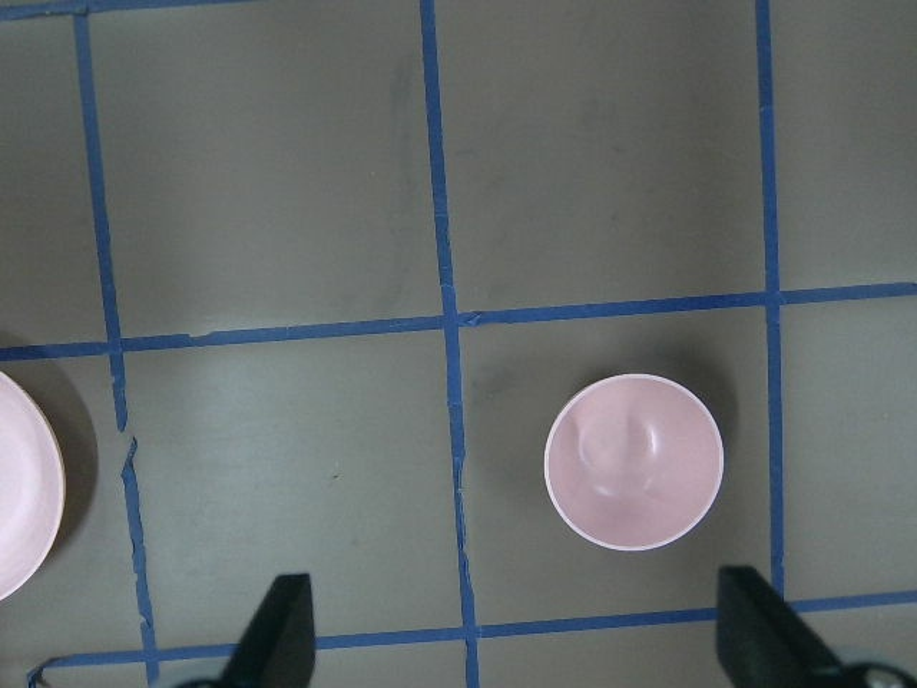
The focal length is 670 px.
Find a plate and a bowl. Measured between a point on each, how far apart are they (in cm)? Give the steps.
Plate: at (30, 452), depth: about 47.8 cm
Bowl: at (635, 443), depth: about 48.0 cm
Offset across the image: about 43.6 cm
Depth offset = 48.0 - 47.8 = 0.2 cm
Straight-line distance = sqrt(offset across the image^2 + depth offset^2) = sqrt(43.6^2 + 0.2^2) = 43.6 cm
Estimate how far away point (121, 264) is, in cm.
47.1
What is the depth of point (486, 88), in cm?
46.1
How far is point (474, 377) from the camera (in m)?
0.48
